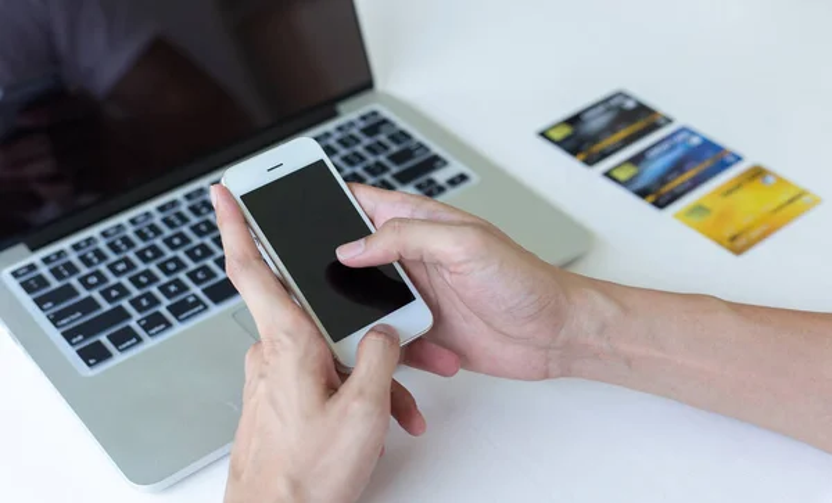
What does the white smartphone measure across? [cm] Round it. It's about 6cm across.
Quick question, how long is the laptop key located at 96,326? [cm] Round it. 4cm end to end.
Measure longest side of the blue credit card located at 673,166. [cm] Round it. Somewhere around 9cm.
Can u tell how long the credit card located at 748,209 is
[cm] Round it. Around 9cm, longest side.
